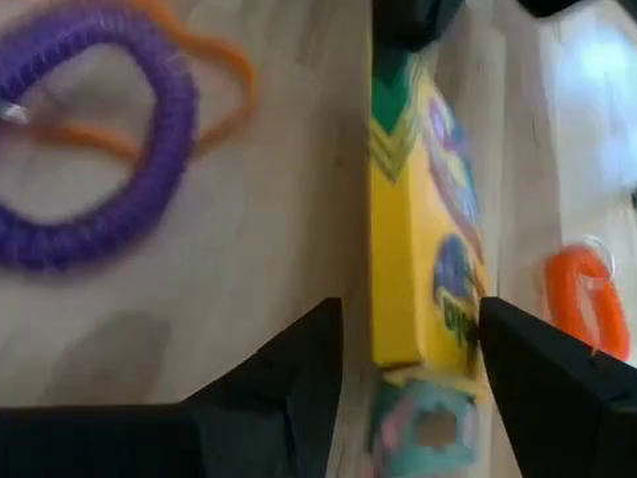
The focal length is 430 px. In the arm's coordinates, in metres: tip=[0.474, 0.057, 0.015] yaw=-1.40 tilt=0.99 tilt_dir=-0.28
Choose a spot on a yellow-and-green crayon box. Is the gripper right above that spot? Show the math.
Yellow-and-green crayon box: pixel (427, 258)
Going straight down, the gripper lands at: (421, 308)
Offset right in the image ≈ -0.014 m
Offset up in the image ≈ 0.002 m
Image right, in the arm's axes = (cos(yaw), sin(yaw)) = (cos(-1.40), sin(-1.40)) = (0.170, -0.985)
Image up, in the arm's axes = (-sin(yaw), cos(yaw)) = (0.985, 0.170)
Move = offset right × image right + offset up × image up = -0.014 × (0.170, -0.985) + 0.002 × (0.985, 0.170) = (0.000, 0.014) m
Goal = tip + move = (0.474, 0.057) + (0.000, 0.014) = (0.474, 0.071) m
Distance to move = √(0.000² + 0.014²) = 0.014 m
Lined up (within 0.02 m)? 0.014 < 0.02, so yes
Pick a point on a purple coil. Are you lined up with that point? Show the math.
Purple coil: pixel (23, 244)
Going straight down, the gripper lands at: (421, 308)
Offset right in the image ≈ -0.083 m
Offset up in the image ≈ -0.001 m
Image right, in the arm's axes = (cos(yaw), sin(yaw)) = (cos(-1.40), sin(-1.40)) = (0.170, -0.985)
Image up, in the arm's axes = (-sin(yaw), cos(yaw)) = (0.985, 0.170)
Move = offset right × image right + offset up × image up = -0.083 × (0.170, -0.985) + (-0.001) × (0.985, 0.170) = (-0.015, 0.082) m
Goal = tip + move = (0.474, 0.057) + (-0.015, 0.082) = (0.459, 0.139) m
Distance to move = √((-0.015)² + 0.082²) = 0.083 m
Lined up (within 0.02 m)? 0.083 ≥ 0.02, so no
